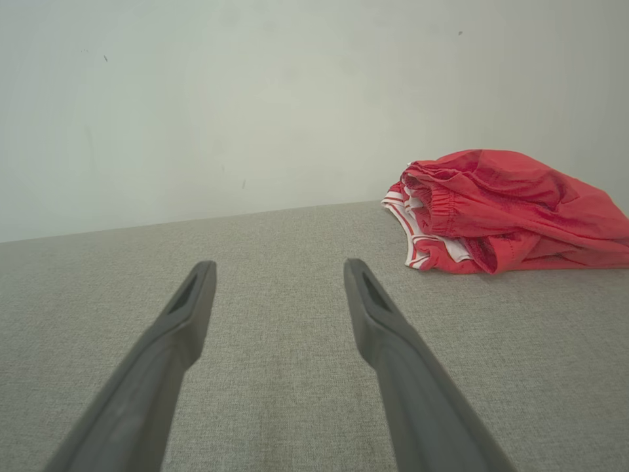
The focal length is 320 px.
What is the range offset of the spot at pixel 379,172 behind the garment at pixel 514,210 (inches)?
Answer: 13.3 inches behind.
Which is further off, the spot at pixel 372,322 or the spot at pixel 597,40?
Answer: The spot at pixel 597,40 is deeper.
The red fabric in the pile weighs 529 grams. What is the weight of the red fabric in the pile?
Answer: 529 grams
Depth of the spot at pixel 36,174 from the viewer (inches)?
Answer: About 23.6 inches.
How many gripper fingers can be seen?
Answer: Two
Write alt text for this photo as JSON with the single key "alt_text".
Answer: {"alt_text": "A crumpled pile of red and white fabric on a grey surface by a pale wall, with two gripper fingers in the foreground."}
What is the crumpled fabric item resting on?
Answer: A grey cloth-like surface
